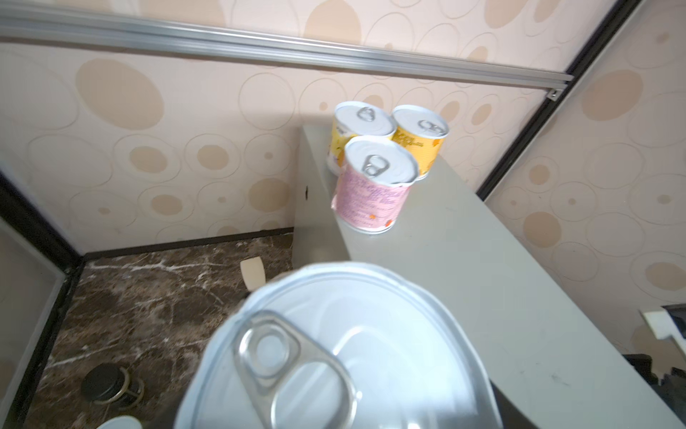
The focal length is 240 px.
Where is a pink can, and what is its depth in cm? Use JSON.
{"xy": [379, 173], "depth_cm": 21.4}
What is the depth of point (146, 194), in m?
0.508
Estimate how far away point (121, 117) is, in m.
0.401
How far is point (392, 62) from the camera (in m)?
0.453
